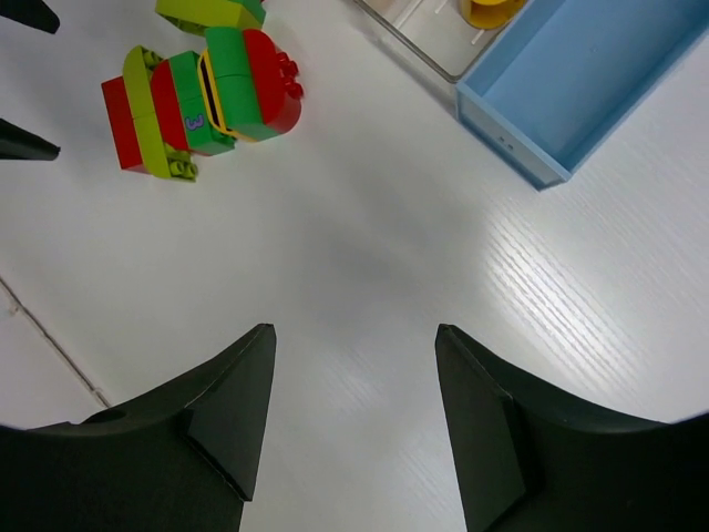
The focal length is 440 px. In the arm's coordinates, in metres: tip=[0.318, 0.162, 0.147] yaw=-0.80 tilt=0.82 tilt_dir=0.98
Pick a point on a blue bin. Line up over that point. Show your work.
Blue bin: at (599, 68)
Going straight down, the gripper lands at: (406, 289)
Offset right in the picture ≈ 0.119 m
Offset up in the picture ≈ 0.140 m
Picture right, in the arm's axes = (cos(yaw), sin(yaw)) = (cos(-0.80), sin(-0.80)) = (0.697, -0.717)
Picture up, in the arm's axes = (-sin(yaw), cos(yaw)) = (0.717, 0.697)
Move = offset right × picture right + offset up × picture up = 0.119 × (0.697, -0.717) + 0.140 × (0.717, 0.697) = (0.183, 0.012) m
New position = tip + move = (0.318, 0.162) + (0.183, 0.012) = (0.501, 0.174) m
Distance to move = √(0.183² + 0.012²) = 0.183 m
Lined up already (within 0.02 m)? 0.183 ≥ 0.02, so no
